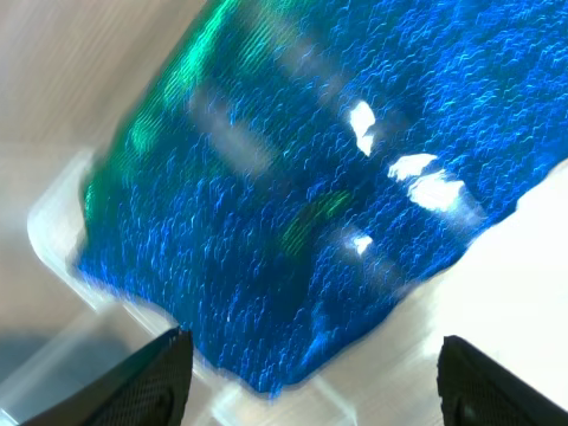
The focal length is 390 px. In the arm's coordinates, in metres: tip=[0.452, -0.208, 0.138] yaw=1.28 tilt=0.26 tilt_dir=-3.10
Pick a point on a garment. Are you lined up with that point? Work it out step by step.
Garment: pixel (343, 131)
Spot straight below the gripper: (325, 251)
Gap right in the image ≈ 0.007 m
Gap up in the image ≈ 0.052 m
Image right, in the arm's axes = (cos(yaw), sin(yaw)) = (cos(1.28), sin(1.28)) = (0.287, 0.958)
Image up, in the arm's axes = (-sin(yaw), cos(yaw)) = (-0.958, 0.287)
Move = gap right × image right + gap up × image up = 0.007 × (0.287, 0.958) + 0.052 × (-0.958, 0.287) = (-0.048, 0.022) m
Target = tip + move = (0.452, -0.208) + (-0.048, 0.022) = (0.404, -0.186) m
Length of the move = √((-0.048)² + 0.022²) = 0.053 m
Lined up (within 0.02 m)? 0.053 ≥ 0.02, so no
